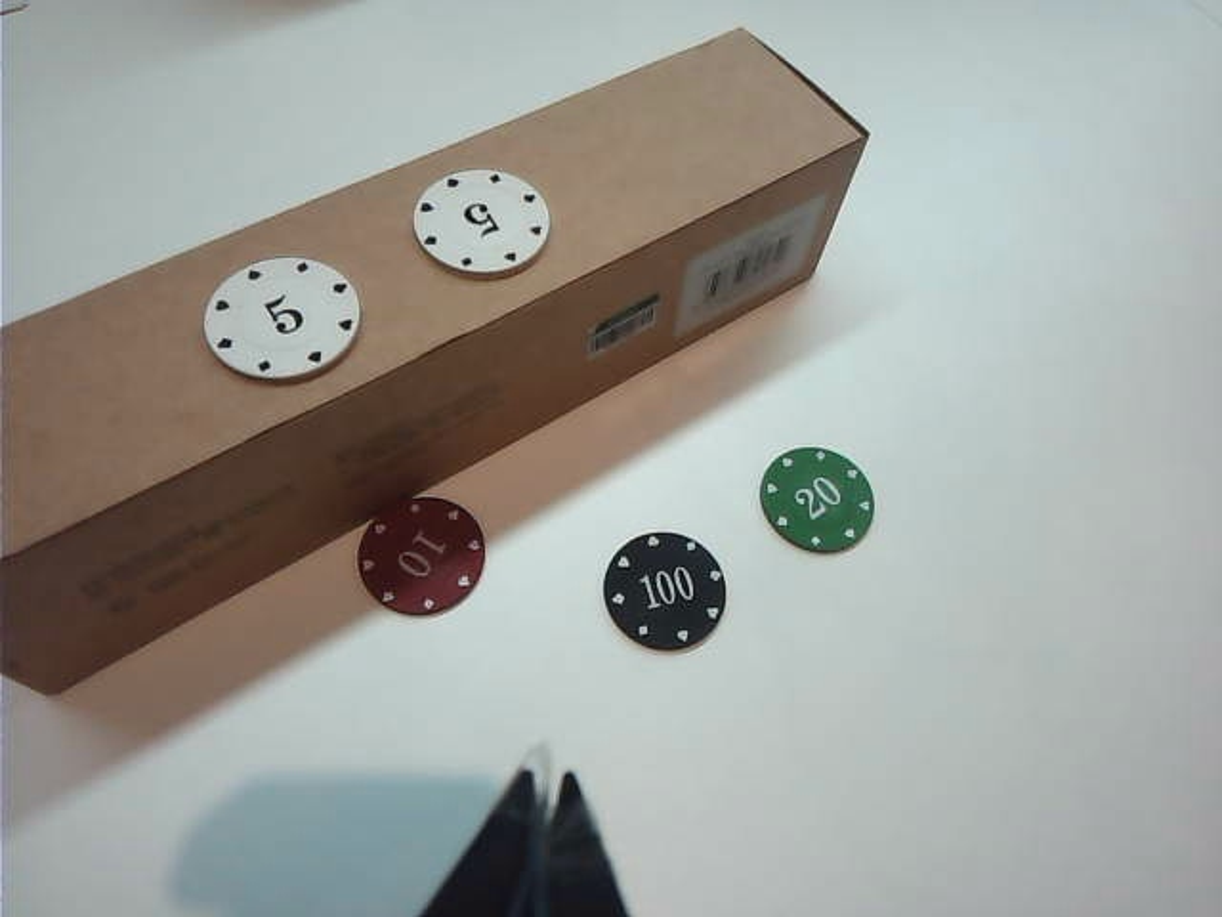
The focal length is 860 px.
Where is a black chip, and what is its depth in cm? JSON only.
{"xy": [667, 591], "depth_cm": 27.1}
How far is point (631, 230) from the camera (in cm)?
25.4
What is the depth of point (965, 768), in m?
0.256
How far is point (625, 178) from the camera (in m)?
0.263
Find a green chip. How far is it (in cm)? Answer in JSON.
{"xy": [816, 499], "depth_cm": 29.2}
